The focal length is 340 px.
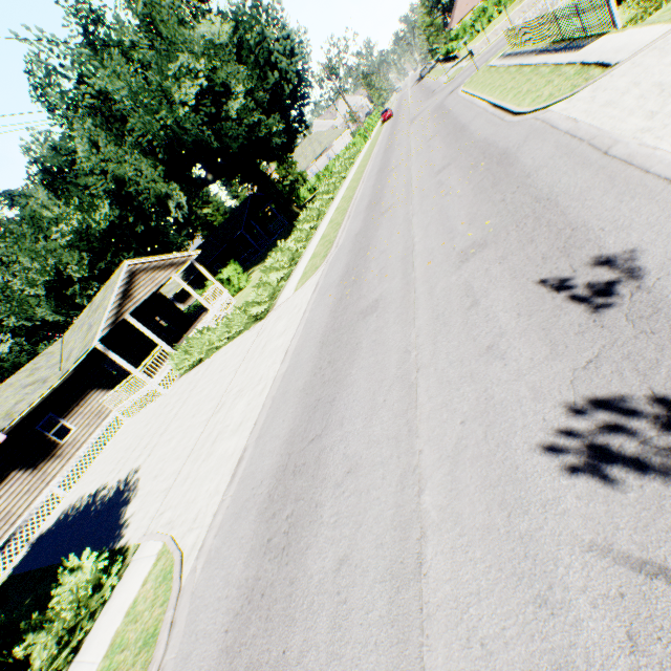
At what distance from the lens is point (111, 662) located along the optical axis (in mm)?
5742

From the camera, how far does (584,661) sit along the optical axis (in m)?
2.39

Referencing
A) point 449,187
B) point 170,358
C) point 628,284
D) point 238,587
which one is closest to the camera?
point 628,284

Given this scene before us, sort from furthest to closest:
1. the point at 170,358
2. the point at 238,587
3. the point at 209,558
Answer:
1. the point at 170,358
2. the point at 209,558
3. the point at 238,587

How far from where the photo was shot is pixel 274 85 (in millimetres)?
27828

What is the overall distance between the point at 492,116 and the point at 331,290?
1048 centimetres

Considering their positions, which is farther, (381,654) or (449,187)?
(449,187)

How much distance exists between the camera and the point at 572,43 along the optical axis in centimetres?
1342

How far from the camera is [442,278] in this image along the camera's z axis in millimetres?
7500

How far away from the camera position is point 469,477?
3.89 metres

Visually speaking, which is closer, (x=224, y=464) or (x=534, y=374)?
(x=534, y=374)

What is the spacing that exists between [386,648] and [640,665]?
2.03m

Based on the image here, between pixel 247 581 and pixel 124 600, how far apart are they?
12.7 ft

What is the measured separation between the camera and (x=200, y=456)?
9547 mm

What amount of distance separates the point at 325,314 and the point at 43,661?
9847 millimetres

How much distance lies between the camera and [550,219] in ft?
20.7

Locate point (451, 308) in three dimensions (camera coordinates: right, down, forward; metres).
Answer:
(2.23, -0.52, 6.46)

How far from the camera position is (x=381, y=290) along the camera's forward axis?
9281mm

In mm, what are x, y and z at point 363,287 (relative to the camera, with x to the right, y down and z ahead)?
(856, -1470, 10336)

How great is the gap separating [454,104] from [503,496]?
88.5 ft

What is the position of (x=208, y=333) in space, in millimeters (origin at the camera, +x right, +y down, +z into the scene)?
(-7048, -87, 18562)

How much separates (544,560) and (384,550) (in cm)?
172
